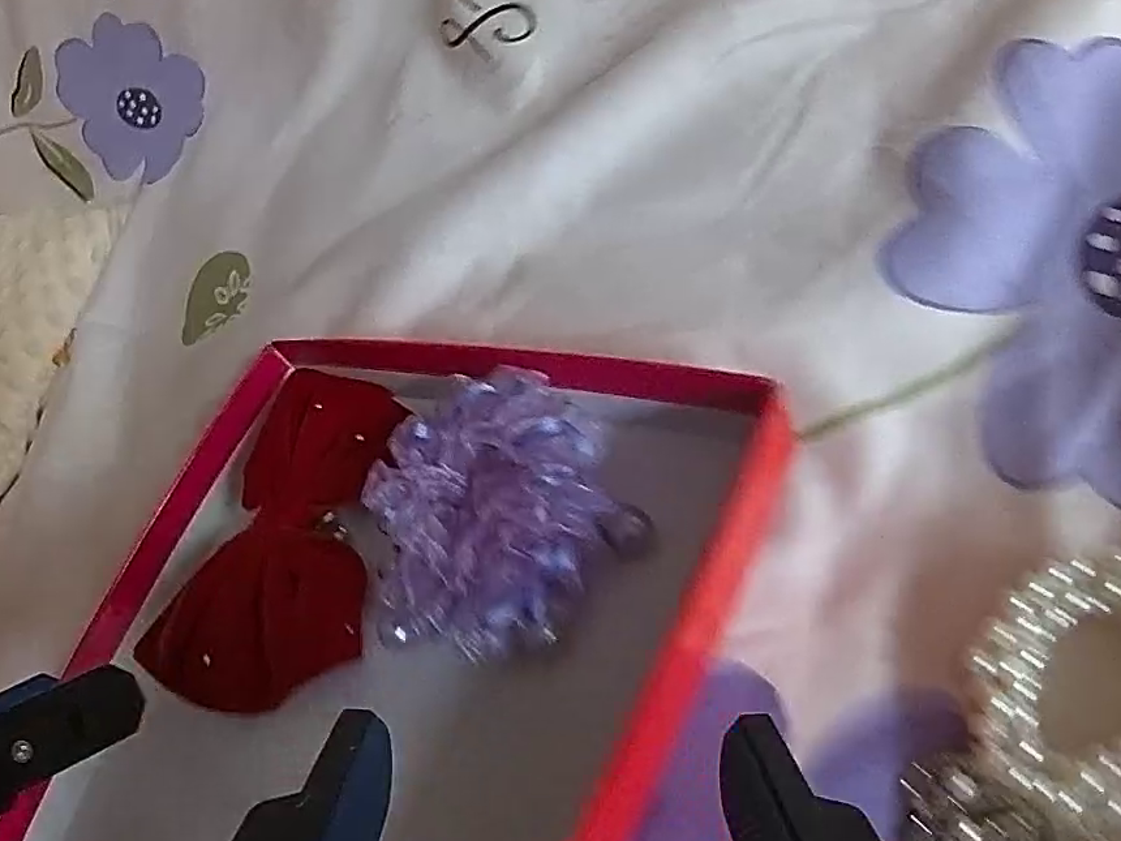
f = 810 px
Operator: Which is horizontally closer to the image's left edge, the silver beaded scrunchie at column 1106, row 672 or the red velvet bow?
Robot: The red velvet bow
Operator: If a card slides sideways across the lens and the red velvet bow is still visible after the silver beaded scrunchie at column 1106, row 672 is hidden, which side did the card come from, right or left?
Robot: Right
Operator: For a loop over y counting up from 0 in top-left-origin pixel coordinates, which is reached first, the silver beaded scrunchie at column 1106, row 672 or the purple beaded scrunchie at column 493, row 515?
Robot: The purple beaded scrunchie
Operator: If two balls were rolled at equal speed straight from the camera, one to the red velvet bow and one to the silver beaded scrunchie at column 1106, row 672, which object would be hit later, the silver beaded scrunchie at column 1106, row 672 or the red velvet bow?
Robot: The red velvet bow
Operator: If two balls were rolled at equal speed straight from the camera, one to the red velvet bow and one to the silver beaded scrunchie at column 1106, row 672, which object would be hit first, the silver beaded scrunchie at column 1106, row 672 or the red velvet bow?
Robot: The silver beaded scrunchie
